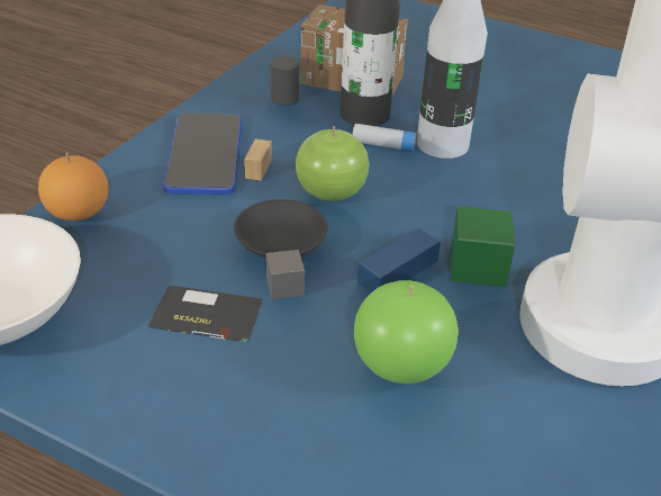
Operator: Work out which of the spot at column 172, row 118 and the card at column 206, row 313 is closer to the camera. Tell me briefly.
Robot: Going with the card at column 206, row 313.
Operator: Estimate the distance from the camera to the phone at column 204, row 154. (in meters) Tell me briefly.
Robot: Roughly 0.90 metres from the viewpoint.
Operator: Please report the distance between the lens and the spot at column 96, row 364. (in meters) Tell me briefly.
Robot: Roughly 0.67 metres.
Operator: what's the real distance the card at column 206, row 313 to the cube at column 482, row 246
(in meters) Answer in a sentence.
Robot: It comes to 0.25 metres.
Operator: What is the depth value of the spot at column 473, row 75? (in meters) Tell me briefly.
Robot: 0.87 metres, roughly.
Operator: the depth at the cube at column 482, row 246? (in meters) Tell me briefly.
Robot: 0.73 metres or so.
